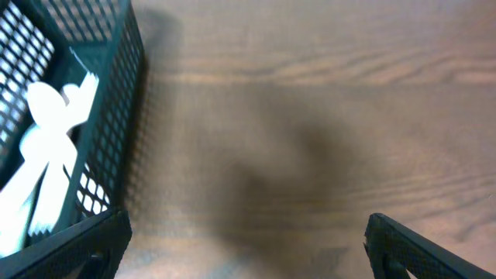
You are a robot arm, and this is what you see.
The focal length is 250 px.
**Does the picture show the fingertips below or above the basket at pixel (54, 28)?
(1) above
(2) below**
(2)

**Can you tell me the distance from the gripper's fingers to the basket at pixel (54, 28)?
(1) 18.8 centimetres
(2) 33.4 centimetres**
(2)

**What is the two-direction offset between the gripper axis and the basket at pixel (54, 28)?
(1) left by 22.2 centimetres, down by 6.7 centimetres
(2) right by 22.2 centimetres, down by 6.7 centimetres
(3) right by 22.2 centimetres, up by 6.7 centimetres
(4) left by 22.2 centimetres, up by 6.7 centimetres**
(4)

